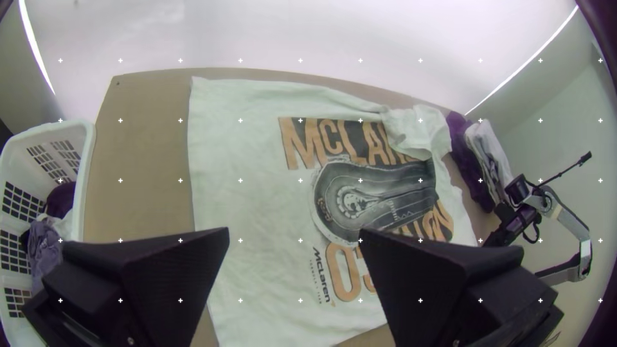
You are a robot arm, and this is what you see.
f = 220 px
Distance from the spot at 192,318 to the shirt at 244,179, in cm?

27.8

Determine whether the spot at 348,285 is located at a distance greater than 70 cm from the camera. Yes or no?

no

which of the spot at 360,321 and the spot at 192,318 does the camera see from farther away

spot at 360,321

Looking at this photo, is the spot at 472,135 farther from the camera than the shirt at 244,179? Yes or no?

yes

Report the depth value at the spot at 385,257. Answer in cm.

8.1

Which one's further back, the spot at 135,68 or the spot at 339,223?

spot at 135,68

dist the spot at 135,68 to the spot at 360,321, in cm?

78.8

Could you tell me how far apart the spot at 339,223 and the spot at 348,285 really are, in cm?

10.5

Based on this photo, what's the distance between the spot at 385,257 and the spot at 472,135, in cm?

64.8

